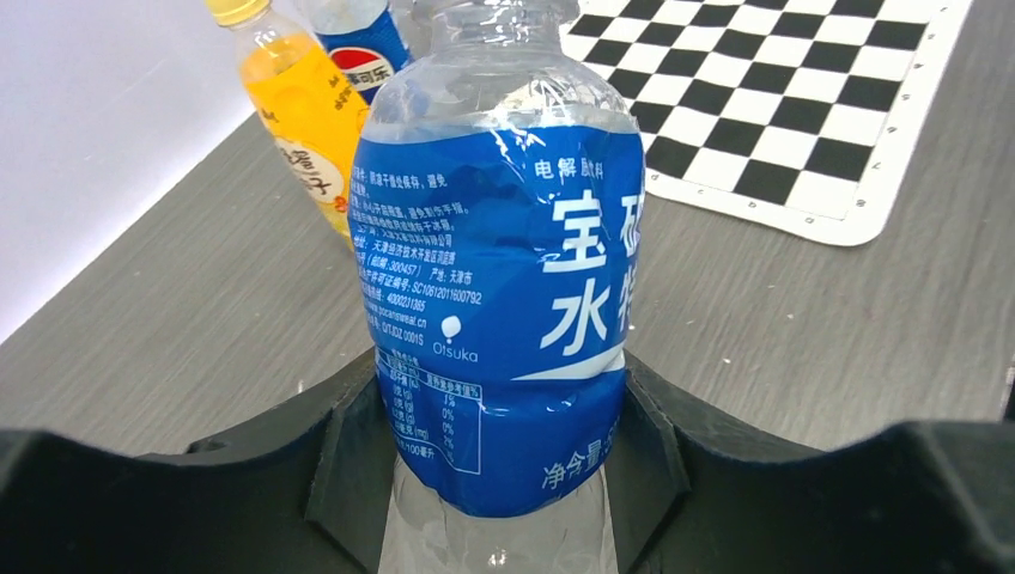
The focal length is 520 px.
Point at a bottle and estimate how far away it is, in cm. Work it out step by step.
Pixel: (311, 108)
Opposite edges: (267, 129), (348, 81)
Apparent span = √((348 - 267)² + (129 - 81)²) = 94 px
Actual span ≈ 5.6 cm
Depth = focal length × actual span / apparent span = 520 × 5.6 / 94 = 31.0 cm
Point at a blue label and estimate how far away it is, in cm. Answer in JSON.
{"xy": [494, 214], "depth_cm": 8.0}
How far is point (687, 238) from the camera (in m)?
0.366
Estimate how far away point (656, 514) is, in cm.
8.6
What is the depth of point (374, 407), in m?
0.111
